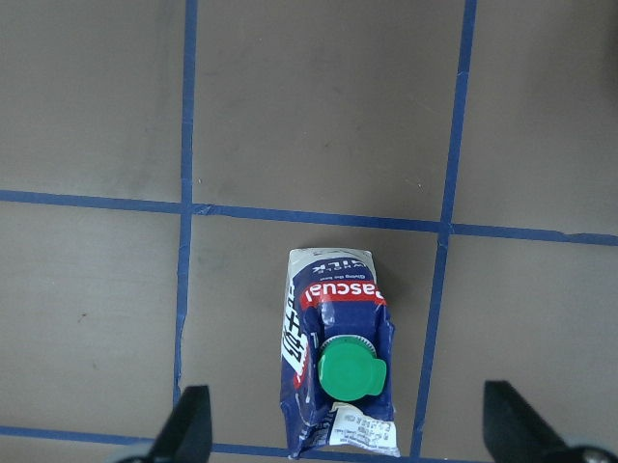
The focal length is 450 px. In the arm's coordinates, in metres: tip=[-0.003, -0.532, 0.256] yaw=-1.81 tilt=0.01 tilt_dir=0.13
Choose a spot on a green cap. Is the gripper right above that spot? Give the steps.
Green cap: at (351, 373)
Going straight down, the gripper lands at: (334, 324)
Gap right in the image ≈ 0.007 m
Gap up in the image ≈ -0.022 m
Image right, in the arm's axes = (cos(yaw), sin(yaw)) = (cos(-1.81), sin(-1.81)) = (-0.237, -0.972)
Image up, in the arm's axes = (-sin(yaw), cos(yaw)) = (0.972, -0.237)
Move = gap right × image right + gap up × image up = 0.007 × (-0.237, -0.972) + (-0.022) × (0.972, -0.237) = (-0.023, -0.002) m
New position = tip + move = (-0.003, -0.532) + (-0.023, -0.002) = (-0.026, -0.534) m
Distance to move = √((-0.023)² + (-0.002)²) = 0.023 m
Lined up (within 0.02 m)? 0.023 ≥ 0.02, so no
